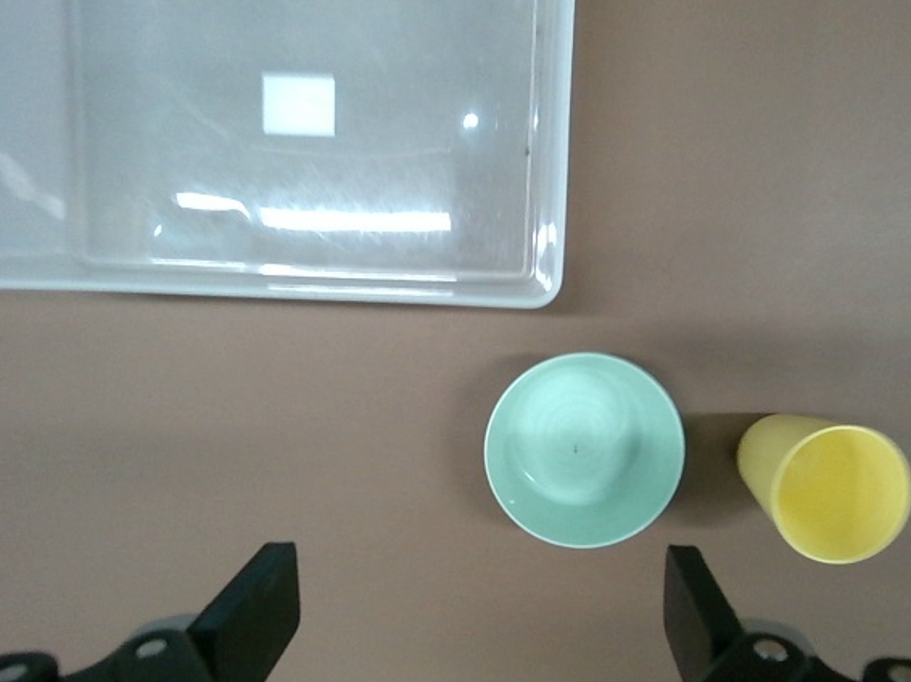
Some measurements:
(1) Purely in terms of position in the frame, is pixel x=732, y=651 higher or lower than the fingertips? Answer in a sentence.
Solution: Pixel x=732, y=651 is lower in the frame.
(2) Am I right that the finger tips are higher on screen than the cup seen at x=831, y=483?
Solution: No.
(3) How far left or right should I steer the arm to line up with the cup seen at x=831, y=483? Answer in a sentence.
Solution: To line the gripper up with the cup seen at x=831, y=483, it needs to move 8.1 inches right.
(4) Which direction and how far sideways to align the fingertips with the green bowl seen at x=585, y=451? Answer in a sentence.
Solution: The lateral move that lines the hand up with the green bowl is 2.1 inches right.
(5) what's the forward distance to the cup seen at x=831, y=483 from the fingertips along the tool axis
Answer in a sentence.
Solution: The remaining forward travel before the fingers are even with the cup seen at x=831, y=483 is 8.9 inches.
